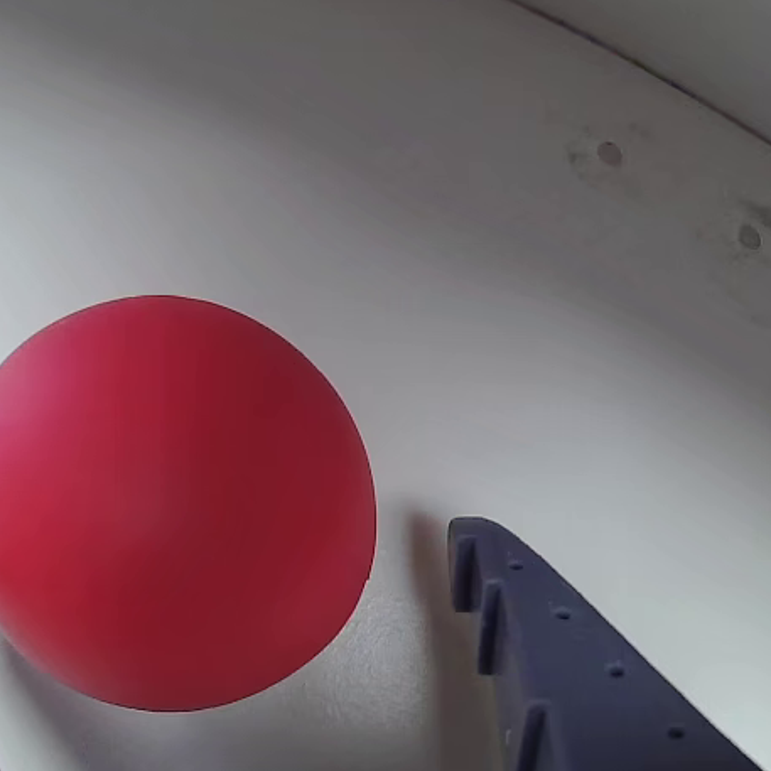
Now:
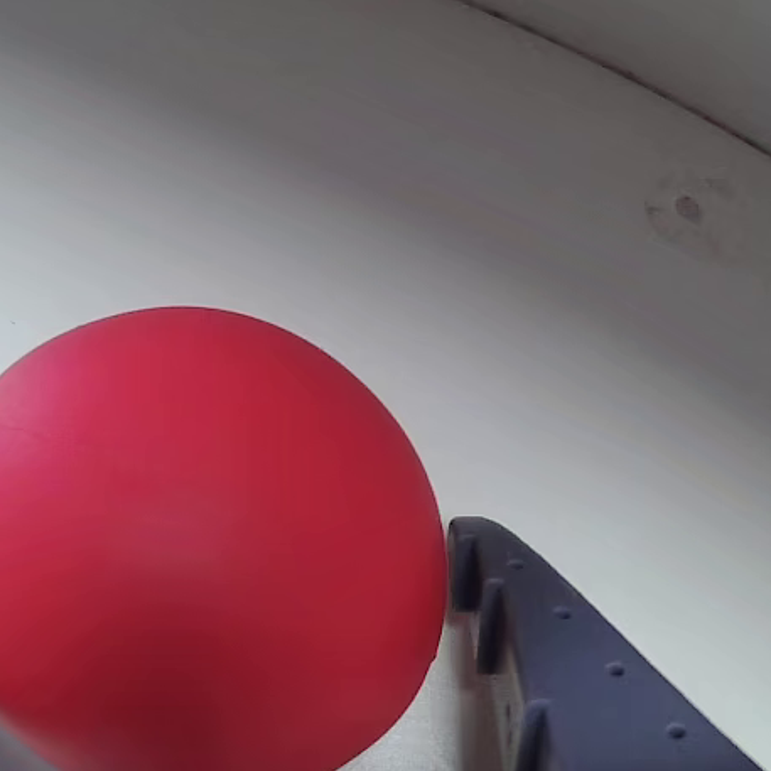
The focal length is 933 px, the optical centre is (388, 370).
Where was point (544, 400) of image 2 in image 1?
[470, 341]
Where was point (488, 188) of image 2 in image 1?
[420, 141]
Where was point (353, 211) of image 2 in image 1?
[297, 170]
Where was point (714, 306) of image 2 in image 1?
[631, 248]
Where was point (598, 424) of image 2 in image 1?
[519, 362]
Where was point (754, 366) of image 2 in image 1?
[668, 305]
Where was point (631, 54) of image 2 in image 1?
[559, 5]
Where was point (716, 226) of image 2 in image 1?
[635, 171]
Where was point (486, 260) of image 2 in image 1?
[418, 212]
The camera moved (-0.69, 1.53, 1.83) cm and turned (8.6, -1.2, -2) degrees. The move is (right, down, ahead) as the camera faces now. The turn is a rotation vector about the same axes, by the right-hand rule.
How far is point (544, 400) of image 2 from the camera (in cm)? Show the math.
In image 1: (470, 341)
Lens distortion: small
Corrected for the turn = (470, 341) rotated by (-8.6, 1.2, 2) degrees = (489, 485)
Parallax in y = 485 - 400 = 85 px
Pixels from centre = 485 - 370 = 115 px
Depth = (focal length * move down - pixels from centre * move ahead) / parallax = (933 * 1.53 - 115 * 1.83) / 85 = (1427.49 - 210.45) / 85 = 1217.04 / 85 = 14.3 cm
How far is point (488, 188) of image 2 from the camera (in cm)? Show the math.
In image 1: (420, 141)
Lens distortion: small
Corrected for the turn = (420, 141) rotated by (-8.6, 1.2, 2) degrees = (444, 287)
Parallax in y = 287 - 188 = 99 px
Pixels from centre = 287 - 370 = -83 px
Depth = (focal length * move down - pixels from centre * move ahead) / parallax = (933 * 1.53 - (-83) * 1.83) / 99 = (1427.49 - (-151.89)) / 99 = 1579.38 / 99 = 16.0 cm
